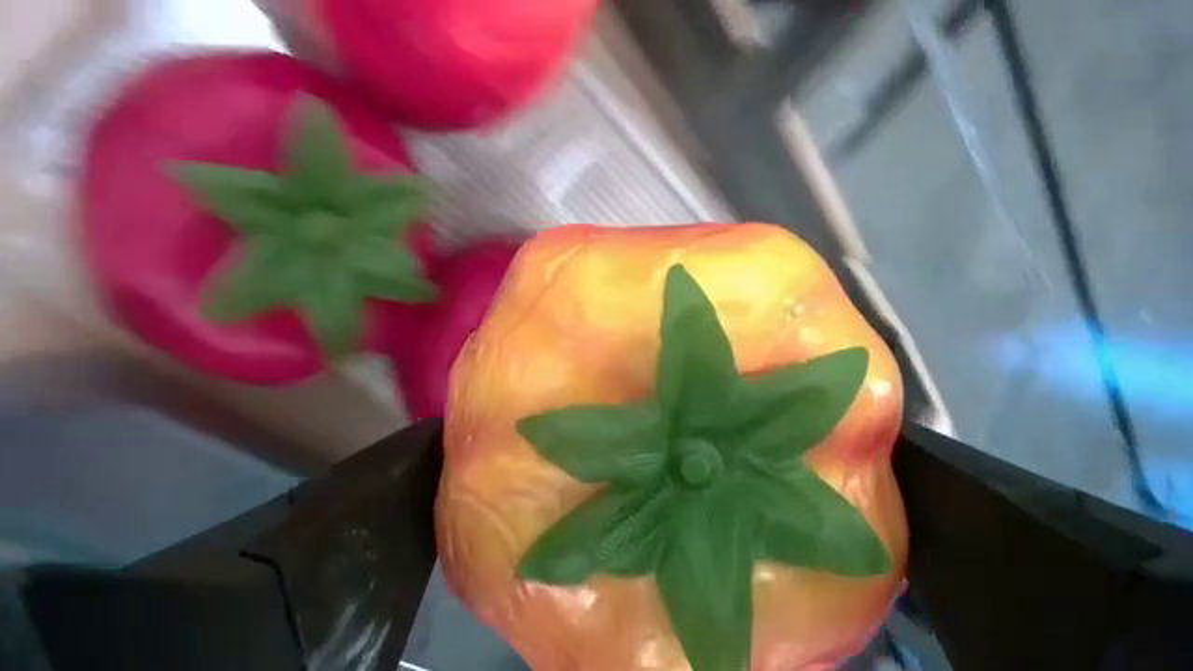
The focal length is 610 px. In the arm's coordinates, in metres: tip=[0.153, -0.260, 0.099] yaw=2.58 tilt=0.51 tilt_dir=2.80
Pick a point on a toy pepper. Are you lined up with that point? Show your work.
Toy pepper: pixel (673, 524)
Where the gripper would land: (663, 443)
Offset right in the image ~ -0.015 m
Offset up in the image ~ 0.002 m
Image right, in the arm's axes = (cos(yaw), sin(yaw)) = (cos(2.58), sin(2.58)) = (-0.846, 0.533)
Image up, in the arm's axes = (-sin(yaw), cos(yaw)) = (-0.533, -0.846)
Move = offset right * image right + offset up * image up = -0.015 * (-0.846, 0.533) + 0.002 * (-0.533, -0.846) = (0.012, -0.010) m
New position = tip + move = (0.153, -0.260) + (0.012, -0.010) = (0.165, -0.270) m
Length of the move = sqrt(0.012**2 + (-0.010)**2) = 0.016 m
Lined up (within 0.02 m)? 0.016 < 0.02, so yes
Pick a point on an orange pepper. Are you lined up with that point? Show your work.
Orange pepper: pixel (562, 351)
Where the gripper would land: (663, 443)
Offset right in the image ~ -0.023 m
Offset up in the image ~ 0.022 m
Image right, in the arm's axes = (cos(yaw), sin(yaw)) = (cos(2.58), sin(2.58)) = (-0.846, 0.533)
Image up, in the arm's axes = (-sin(yaw), cos(yaw)) = (-0.533, -0.846)
Move = offset right * image right + offset up * image up = -0.023 * (-0.846, 0.533) + 0.022 * (-0.533, -0.846) = (0.008, -0.031) m
New position = tip + move = (0.153, -0.260) + (0.008, -0.031) = (0.161, -0.291) m
Length of the move = sqrt(0.008**2 + (-0.031)**2) = 0.032 m
Lined up (within 0.02 m)? 0.032 >= 0.02, so no
